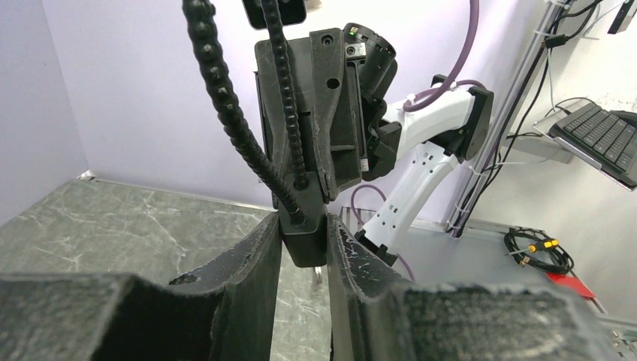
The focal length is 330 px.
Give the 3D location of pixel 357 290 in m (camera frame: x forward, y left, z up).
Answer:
(0.067, -0.008, -0.022)

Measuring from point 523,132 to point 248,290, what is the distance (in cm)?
81.8

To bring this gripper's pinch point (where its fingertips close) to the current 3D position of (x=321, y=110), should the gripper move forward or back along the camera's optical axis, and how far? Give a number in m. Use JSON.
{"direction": "forward", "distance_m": 0.031}

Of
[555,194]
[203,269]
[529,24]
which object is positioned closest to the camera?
[203,269]

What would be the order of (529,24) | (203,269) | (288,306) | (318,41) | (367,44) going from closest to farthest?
(203,269) < (318,41) < (367,44) < (288,306) < (529,24)

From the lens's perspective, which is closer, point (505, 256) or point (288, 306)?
point (288, 306)

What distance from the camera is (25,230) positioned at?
66.7 centimetres

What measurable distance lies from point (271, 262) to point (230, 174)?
784mm

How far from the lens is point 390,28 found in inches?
26.33

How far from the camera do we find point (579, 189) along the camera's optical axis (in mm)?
990

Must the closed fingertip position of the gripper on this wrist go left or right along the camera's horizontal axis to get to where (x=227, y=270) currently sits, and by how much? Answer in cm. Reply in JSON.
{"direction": "left", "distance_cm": 1.7}

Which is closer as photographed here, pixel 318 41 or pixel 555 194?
pixel 318 41

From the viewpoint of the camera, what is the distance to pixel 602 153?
0.516 meters

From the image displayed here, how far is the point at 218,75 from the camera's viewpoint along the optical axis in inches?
2.57

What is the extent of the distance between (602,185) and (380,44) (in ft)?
3.551

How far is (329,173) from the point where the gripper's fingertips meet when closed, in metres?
0.025

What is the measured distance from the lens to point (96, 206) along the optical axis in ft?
2.497

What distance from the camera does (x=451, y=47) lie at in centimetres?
68.3

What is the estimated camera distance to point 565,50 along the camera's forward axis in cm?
77.9

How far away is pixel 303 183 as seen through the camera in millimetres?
142

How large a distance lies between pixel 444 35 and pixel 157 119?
0.688 metres

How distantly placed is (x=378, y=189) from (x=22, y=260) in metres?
0.770

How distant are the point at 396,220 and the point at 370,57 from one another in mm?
315

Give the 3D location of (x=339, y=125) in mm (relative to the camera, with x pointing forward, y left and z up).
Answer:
(209, -14, 36)

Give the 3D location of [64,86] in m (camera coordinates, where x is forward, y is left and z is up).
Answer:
(0.771, 0.608, 0.230)

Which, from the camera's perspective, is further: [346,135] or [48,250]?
[48,250]

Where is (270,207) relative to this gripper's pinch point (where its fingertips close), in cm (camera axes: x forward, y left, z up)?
(70.2, 11.7, -4.7)
